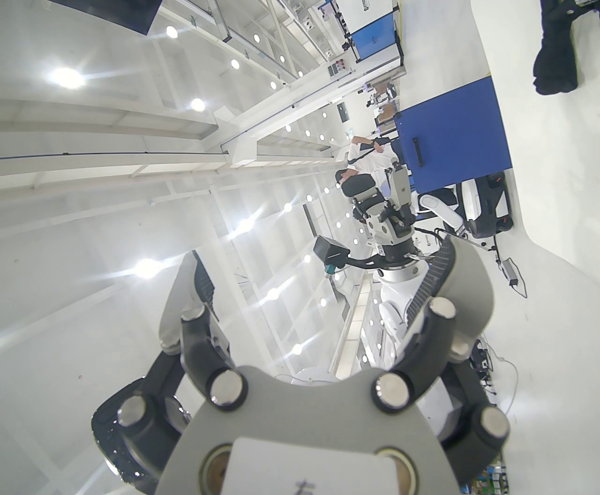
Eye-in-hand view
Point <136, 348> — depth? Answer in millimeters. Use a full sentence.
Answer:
The estimated depth of point <136, 348> from the camera is 2712 mm.
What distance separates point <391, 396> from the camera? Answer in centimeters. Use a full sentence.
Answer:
Seen from the camera, point <391, 396> lies at a depth of 5.4 cm.
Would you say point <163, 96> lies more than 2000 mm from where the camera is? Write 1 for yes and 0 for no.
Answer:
1
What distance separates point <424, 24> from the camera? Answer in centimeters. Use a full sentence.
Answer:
The camera sees point <424, 24> at a depth of 262.6 cm.
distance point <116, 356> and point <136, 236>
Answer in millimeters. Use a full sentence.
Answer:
The direct distance between point <116, 356> and point <136, 236> works out to 1514 mm.
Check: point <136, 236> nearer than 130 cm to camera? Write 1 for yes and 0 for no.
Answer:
0
